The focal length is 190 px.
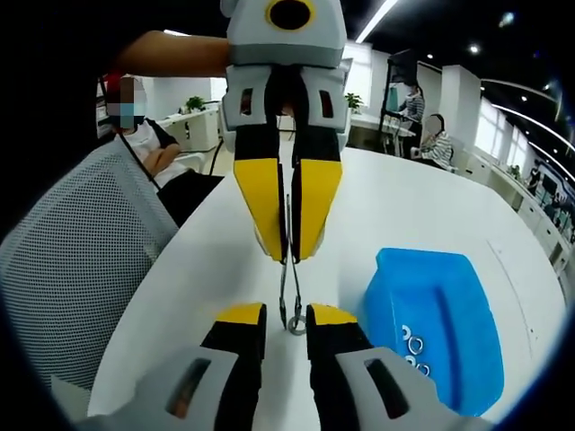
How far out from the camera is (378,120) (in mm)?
1929

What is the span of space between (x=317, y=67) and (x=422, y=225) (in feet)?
0.950

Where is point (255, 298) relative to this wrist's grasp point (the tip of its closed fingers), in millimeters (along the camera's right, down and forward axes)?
(-35, 12, 39)

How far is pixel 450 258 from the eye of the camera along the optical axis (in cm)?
14.0

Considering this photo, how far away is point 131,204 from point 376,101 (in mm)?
4325

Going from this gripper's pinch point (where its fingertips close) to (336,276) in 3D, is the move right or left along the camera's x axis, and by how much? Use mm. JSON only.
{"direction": "right", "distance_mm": 46}

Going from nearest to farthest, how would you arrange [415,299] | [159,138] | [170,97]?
[415,299] < [159,138] < [170,97]

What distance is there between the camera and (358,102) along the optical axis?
2487mm

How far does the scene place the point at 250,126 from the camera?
8.8cm

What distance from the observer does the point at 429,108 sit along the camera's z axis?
273.0 cm

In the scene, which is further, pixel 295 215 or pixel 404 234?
pixel 404 234

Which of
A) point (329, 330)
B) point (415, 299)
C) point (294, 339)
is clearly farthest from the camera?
point (415, 299)

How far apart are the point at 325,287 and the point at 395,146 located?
2.264m

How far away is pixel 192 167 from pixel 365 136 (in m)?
2.355

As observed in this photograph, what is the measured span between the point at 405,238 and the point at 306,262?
15.7cm

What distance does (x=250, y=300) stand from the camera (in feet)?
0.532

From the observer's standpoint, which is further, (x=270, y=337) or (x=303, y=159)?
(x=270, y=337)

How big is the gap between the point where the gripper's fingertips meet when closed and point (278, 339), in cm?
4.0

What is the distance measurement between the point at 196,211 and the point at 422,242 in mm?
350

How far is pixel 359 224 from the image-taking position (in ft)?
0.858

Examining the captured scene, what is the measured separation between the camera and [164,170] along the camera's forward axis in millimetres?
692

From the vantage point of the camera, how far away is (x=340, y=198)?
318 mm

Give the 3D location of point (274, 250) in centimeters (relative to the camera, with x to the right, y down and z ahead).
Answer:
(-0.6, 1.4, 8.2)

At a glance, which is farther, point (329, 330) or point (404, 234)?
point (404, 234)

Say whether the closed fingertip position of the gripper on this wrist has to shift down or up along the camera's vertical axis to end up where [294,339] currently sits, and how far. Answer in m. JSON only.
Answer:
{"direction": "down", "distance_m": 0.037}

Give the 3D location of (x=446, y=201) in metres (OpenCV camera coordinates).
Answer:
(0.392, -0.044, 0.349)

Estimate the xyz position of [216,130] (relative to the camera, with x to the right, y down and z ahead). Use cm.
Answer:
(-133.5, -164.1, 306.6)
